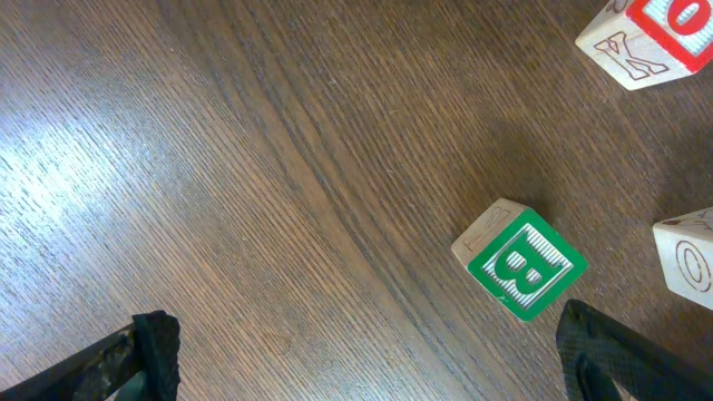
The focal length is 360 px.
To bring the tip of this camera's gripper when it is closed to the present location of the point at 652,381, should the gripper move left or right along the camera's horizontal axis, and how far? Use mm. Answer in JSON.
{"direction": "right", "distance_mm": 47}

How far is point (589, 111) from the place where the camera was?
173 mm

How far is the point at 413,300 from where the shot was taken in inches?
7.54

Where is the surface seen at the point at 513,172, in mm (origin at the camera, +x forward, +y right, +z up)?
(179, 77, 15)

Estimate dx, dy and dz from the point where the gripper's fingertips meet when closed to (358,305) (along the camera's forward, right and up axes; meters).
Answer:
(0.099, 0.001, -0.022)

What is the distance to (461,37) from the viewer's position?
17.3 centimetres

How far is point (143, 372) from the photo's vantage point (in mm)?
78

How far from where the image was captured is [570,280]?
156 mm

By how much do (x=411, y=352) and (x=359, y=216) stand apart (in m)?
0.080

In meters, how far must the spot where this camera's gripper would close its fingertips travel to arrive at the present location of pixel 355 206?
0.097

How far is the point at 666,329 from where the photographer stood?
185 mm

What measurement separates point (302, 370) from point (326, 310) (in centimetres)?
3.9

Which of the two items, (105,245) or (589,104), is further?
(105,245)

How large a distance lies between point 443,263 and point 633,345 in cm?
12.5

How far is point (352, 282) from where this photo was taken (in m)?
0.192

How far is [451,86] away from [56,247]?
233 mm

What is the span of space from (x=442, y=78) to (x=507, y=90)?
0.104 feet

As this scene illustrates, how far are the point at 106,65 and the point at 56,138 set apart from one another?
5.0cm

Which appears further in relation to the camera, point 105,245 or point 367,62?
point 105,245

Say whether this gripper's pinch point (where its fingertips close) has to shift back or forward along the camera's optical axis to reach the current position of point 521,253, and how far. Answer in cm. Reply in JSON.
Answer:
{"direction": "forward", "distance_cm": 6.1}

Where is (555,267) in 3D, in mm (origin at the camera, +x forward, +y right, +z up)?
(156, 85, -29)

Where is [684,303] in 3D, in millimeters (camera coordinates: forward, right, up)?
(182, 166, -52)

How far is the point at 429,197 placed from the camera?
0.184m

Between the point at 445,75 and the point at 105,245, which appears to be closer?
the point at 445,75

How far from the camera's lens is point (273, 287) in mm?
196
